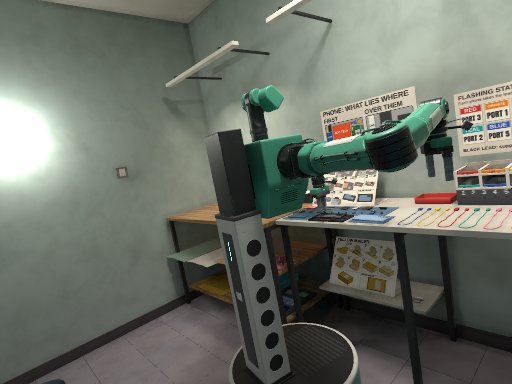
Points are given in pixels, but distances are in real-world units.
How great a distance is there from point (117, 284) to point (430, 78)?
8.180ft

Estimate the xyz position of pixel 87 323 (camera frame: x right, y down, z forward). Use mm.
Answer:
(-1232, 961, 2288)

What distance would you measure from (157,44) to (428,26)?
2.13 metres

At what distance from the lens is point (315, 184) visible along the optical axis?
1.62 m

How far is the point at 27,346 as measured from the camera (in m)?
2.05

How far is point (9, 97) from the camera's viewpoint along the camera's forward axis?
2031 millimetres

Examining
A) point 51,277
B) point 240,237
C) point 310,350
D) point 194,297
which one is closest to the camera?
point 240,237

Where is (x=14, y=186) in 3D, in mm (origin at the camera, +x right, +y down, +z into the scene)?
(-1569, -36, 2033)

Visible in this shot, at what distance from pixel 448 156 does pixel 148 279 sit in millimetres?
2367

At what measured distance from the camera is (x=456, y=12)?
143.1cm

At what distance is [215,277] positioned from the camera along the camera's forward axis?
2853mm

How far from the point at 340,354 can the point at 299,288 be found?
3.151 feet

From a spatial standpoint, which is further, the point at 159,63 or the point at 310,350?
the point at 159,63

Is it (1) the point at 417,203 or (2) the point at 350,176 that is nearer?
(1) the point at 417,203

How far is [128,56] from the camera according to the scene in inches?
100.28

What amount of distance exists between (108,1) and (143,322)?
8.185ft

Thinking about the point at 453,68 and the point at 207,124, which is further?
the point at 207,124

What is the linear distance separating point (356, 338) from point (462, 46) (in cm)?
165.1

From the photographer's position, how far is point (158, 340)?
2.27 m

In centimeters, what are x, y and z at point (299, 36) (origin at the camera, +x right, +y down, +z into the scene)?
(28.7, -102.7, 206.7)

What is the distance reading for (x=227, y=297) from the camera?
7.876ft

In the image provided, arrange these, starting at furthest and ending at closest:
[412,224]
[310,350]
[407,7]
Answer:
[407,7] → [310,350] → [412,224]

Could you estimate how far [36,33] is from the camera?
2139 mm
